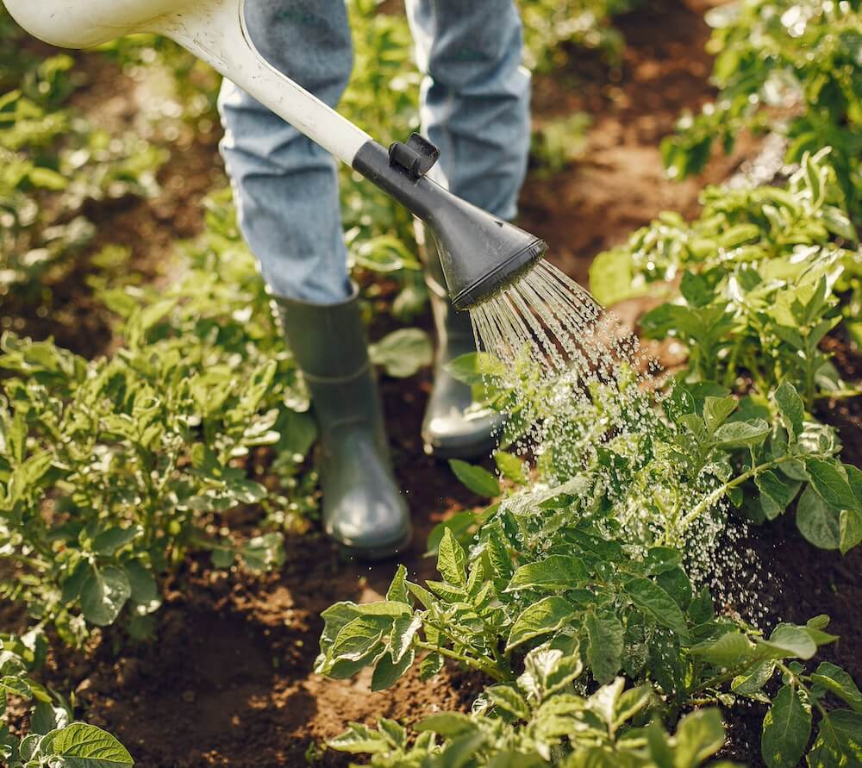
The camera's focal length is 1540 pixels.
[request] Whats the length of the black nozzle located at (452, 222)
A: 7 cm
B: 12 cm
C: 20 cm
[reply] C
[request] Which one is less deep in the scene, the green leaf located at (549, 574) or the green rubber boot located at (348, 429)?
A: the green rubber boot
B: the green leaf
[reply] B
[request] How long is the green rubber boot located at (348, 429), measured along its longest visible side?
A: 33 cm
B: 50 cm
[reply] A
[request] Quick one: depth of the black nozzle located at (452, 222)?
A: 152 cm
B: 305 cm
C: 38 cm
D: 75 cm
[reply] A
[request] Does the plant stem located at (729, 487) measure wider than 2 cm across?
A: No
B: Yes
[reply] A
